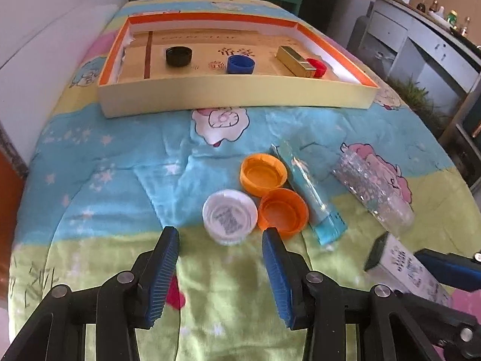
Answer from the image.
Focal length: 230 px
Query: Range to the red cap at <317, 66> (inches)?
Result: 10.5 in from the camera.
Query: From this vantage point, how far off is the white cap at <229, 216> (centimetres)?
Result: The white cap at <229, 216> sits about 13.0 cm away.
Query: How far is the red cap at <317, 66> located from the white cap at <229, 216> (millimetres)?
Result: Roughly 248 mm in a straight line.
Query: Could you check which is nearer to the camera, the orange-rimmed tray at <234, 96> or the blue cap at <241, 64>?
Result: The nearer one is the orange-rimmed tray.
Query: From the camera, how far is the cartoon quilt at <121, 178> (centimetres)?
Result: I'd estimate 14.6 cm.
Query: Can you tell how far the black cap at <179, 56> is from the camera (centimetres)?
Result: The camera is 22.9 cm from the black cap at <179, 56>.
